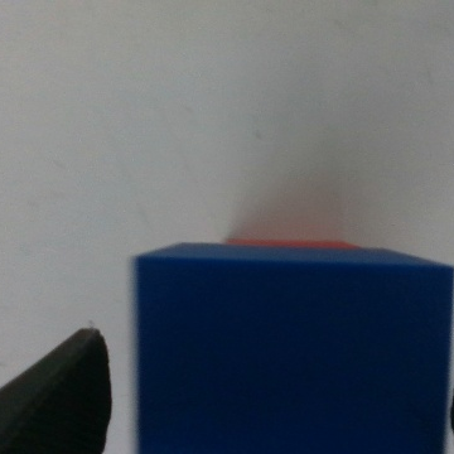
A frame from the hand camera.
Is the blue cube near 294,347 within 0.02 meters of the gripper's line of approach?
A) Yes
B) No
A
